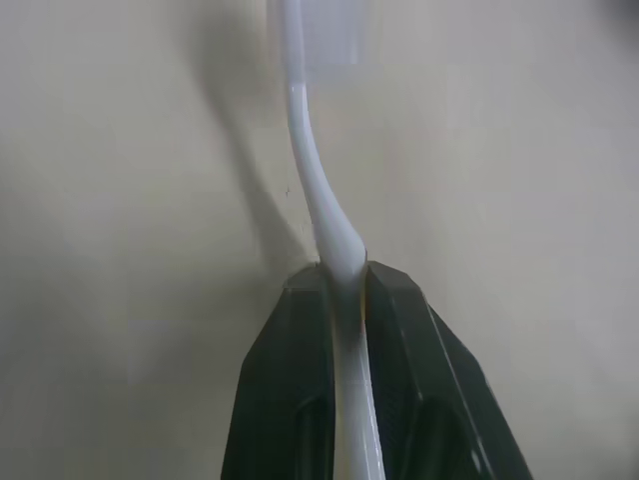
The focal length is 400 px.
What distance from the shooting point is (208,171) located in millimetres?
108

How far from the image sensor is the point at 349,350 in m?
0.091

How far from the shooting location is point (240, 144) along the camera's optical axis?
4.34 inches

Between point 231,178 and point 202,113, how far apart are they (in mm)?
20

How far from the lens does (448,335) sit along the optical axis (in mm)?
67

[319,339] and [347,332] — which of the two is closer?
[319,339]

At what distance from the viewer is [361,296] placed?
0.089 meters

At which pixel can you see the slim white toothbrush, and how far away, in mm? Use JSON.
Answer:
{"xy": [325, 215], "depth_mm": 98}

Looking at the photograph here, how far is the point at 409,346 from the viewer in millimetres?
64

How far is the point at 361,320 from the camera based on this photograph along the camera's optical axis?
90 mm

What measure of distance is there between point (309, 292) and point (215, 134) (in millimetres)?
60

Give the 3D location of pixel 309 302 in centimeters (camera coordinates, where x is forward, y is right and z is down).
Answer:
(7.2, -0.2, 1.1)

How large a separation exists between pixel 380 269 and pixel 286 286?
0.068 ft

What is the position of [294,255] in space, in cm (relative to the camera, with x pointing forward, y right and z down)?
(11.1, -0.7, 0.4)

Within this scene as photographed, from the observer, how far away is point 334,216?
0.097 metres
